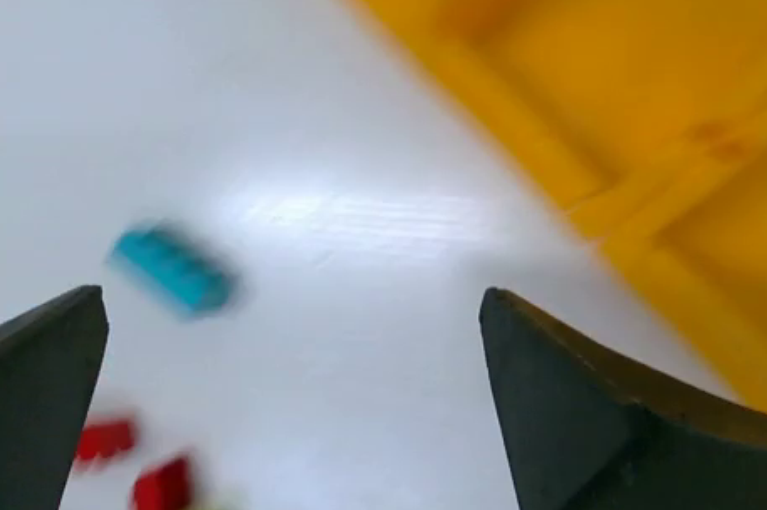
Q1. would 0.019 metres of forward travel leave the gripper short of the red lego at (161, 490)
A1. yes

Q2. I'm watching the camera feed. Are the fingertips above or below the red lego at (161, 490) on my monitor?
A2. above

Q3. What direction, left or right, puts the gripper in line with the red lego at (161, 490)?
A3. left

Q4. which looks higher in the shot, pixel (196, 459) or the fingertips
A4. the fingertips

